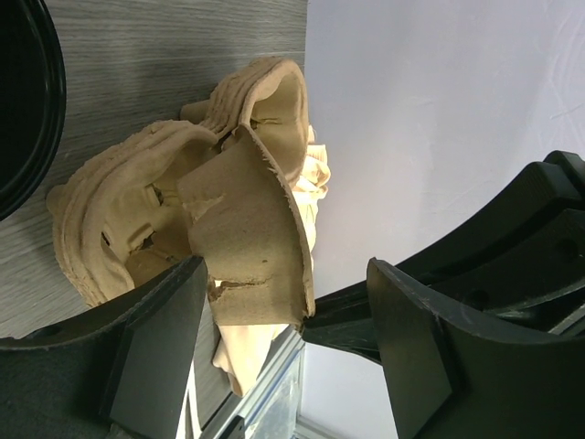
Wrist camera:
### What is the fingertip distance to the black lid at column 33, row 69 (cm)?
11.8 centimetres

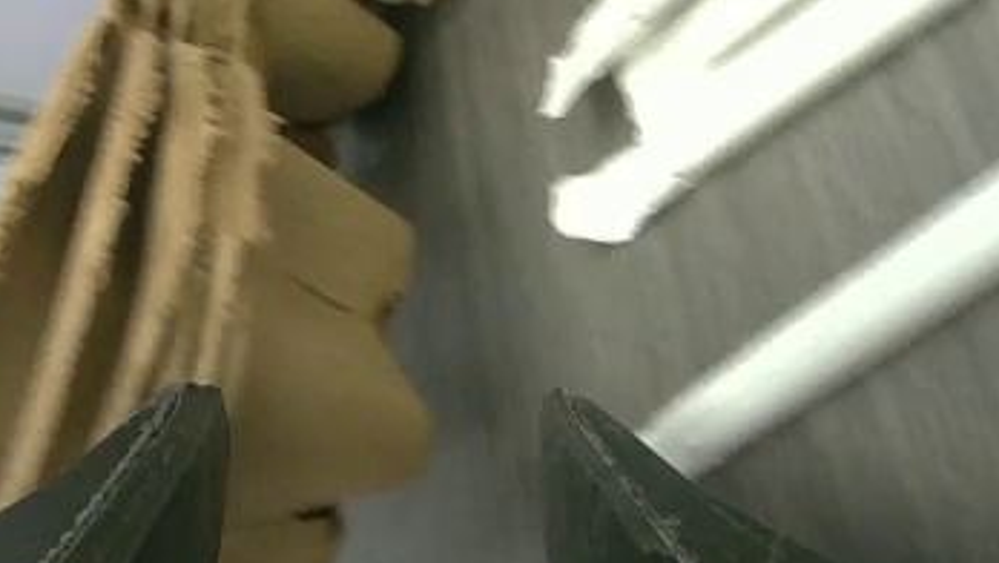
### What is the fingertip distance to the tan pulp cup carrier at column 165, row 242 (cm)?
4.5 centimetres

